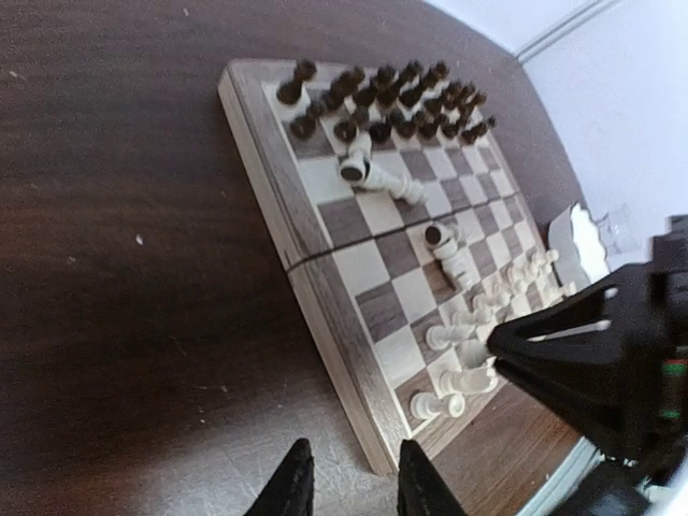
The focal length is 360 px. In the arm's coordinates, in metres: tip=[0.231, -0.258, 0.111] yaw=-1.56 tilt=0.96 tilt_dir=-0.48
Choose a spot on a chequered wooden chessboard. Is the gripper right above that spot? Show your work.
Chequered wooden chessboard: pixel (371, 289)
Spot straight below the gripper: (248, 428)
Error right in the image ≈ 0.061 m
Error up in the image ≈ 0.081 m
Image right, in the arm's axes = (cos(yaw), sin(yaw)) = (cos(-1.56), sin(-1.56)) = (0.011, -1.000)
Image up, in the arm's axes = (-sin(yaw), cos(yaw)) = (1.000, 0.011)
Move = error right × image right + error up × image up = 0.061 × (0.011, -1.000) + 0.081 × (1.000, 0.011) = (0.082, -0.060) m
New position = tip + move = (0.231, -0.258) + (0.082, -0.060) = (0.313, -0.318) m
Distance to move = √(0.082² + (-0.060)²) = 0.102 m
Lined up (within 0.02 m)? 0.102 ≥ 0.02, so no
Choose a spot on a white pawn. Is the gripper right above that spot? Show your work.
White pawn: pixel (426, 405)
Spot straight below the gripper: (248, 428)
Error right in the image ≈ 0.094 m
Error up in the image ≈ 0.013 m
Image right, in the arm's axes = (cos(yaw), sin(yaw)) = (cos(-1.56), sin(-1.56)) = (0.011, -1.000)
Image up, in the arm's axes = (-sin(yaw), cos(yaw)) = (1.000, 0.011)
Move = error right × image right + error up × image up = 0.094 × (0.011, -1.000) + 0.013 × (1.000, 0.011) = (0.014, -0.094) m
New position = tip + move = (0.231, -0.258) + (0.014, -0.094) = (0.245, -0.352) m
Distance to move = √(0.014² + (-0.094)²) = 0.095 m
Lined up (within 0.02 m)? 0.095 ≥ 0.02, so no
